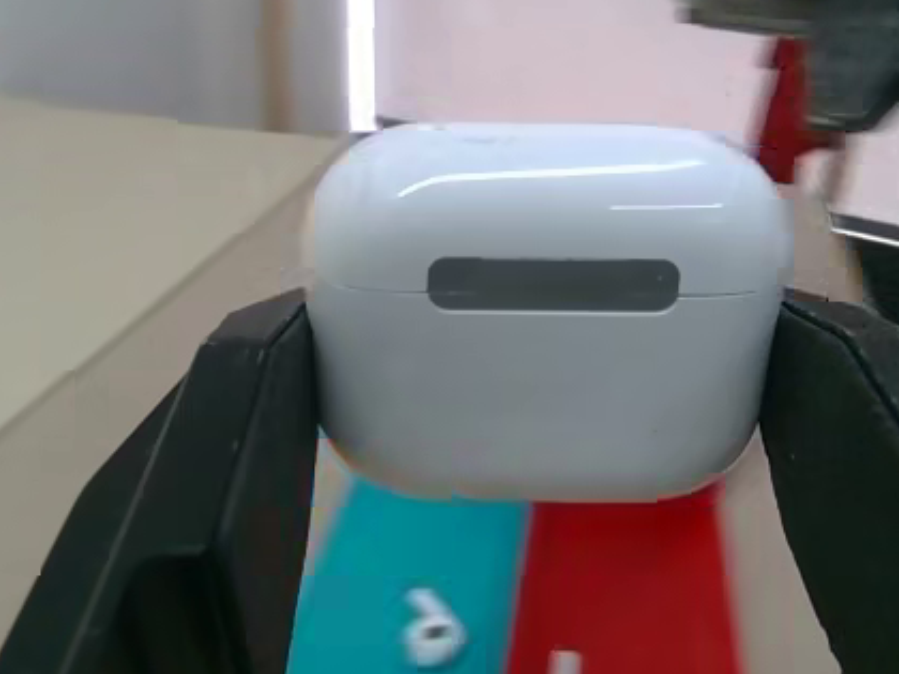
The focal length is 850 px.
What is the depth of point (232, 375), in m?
0.079
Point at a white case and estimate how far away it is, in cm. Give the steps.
Pixel: (544, 300)
Edges: (309, 309), (775, 315)
Apparent size = sqrt((775 - 309)^2 + (315 - 309)^2) = 466 px
Actual size: about 4.8 cm
Distance = focal length * actual size / apparent size = 850 * 4.8 / 466 = 8.8 cm
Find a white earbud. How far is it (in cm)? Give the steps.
Pixel: (435, 636)
Edges: (405, 629), (463, 629)
Apparent size = 463 - 405 = 58 px
Actual size: about 1.9 cm
Distance = focal length * actual size / apparent size = 850 * 1.9 / 58 = 27.8 cm
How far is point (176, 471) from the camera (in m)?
0.065
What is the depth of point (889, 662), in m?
0.067
